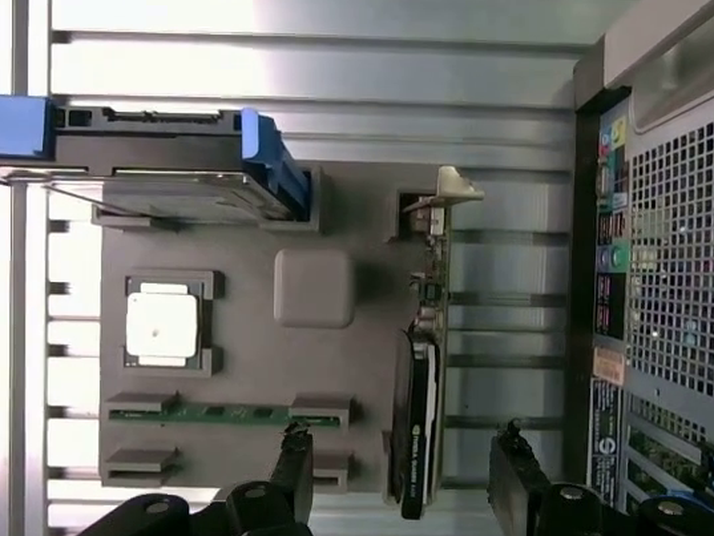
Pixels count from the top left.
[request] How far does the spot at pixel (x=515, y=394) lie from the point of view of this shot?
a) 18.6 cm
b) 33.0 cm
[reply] b) 33.0 cm
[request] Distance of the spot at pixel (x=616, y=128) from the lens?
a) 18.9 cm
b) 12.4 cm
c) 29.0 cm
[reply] c) 29.0 cm
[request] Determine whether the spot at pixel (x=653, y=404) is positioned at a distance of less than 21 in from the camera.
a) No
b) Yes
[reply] b) Yes
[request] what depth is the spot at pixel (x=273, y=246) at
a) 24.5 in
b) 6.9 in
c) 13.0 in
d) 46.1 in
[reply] c) 13.0 in
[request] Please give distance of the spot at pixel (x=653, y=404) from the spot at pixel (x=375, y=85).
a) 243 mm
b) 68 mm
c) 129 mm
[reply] a) 243 mm
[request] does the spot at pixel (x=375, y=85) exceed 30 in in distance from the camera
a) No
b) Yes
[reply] a) No
